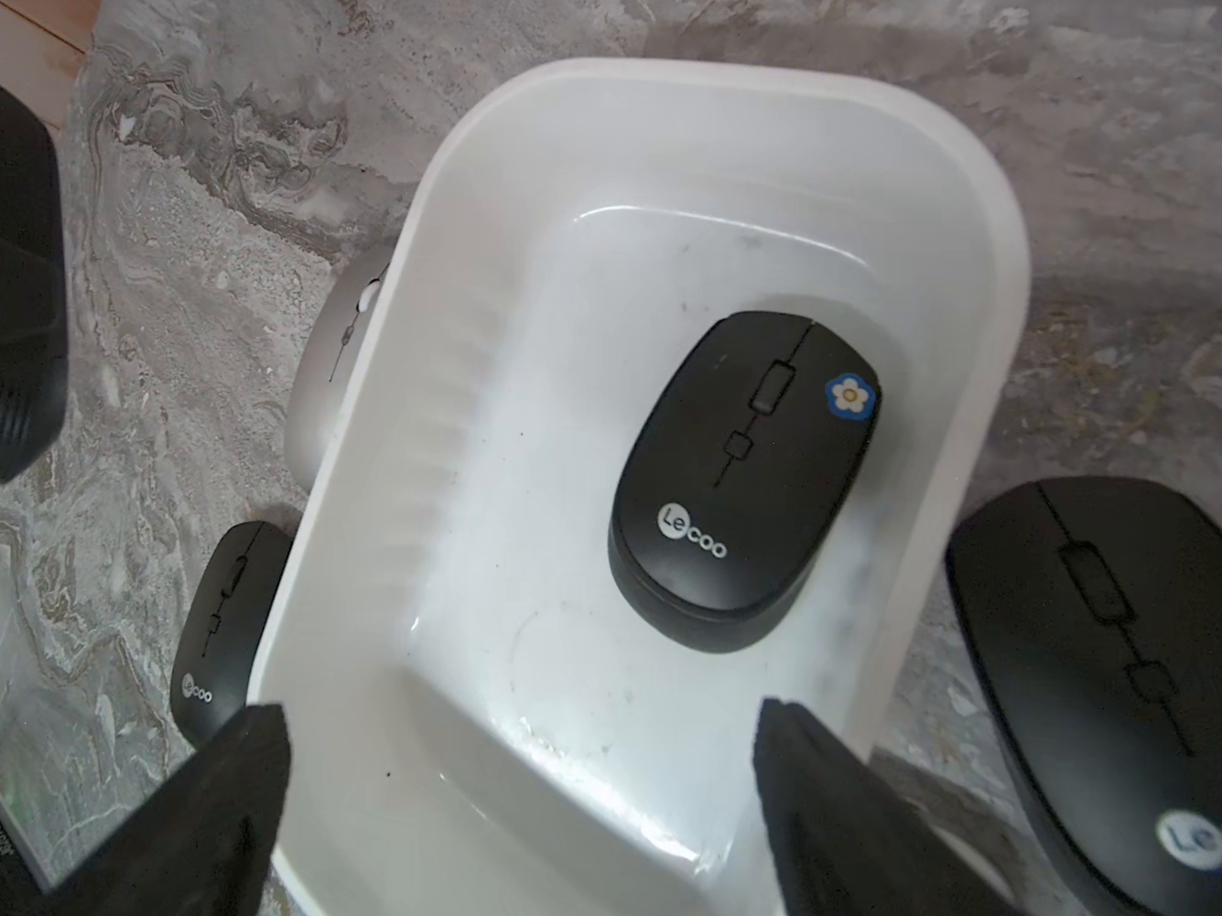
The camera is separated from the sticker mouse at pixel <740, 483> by 171 mm.
